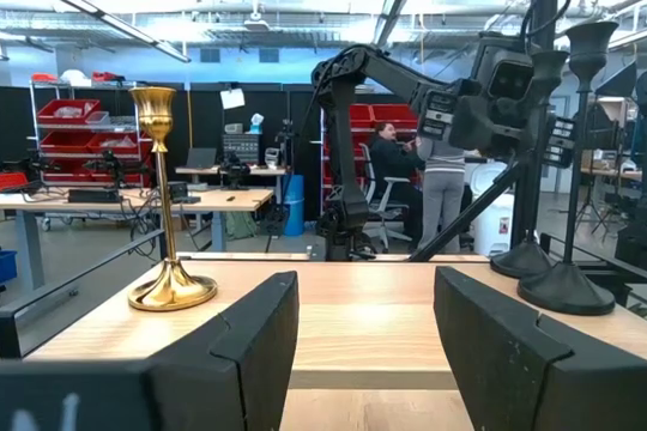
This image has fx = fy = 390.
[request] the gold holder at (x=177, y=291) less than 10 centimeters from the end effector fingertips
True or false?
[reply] false
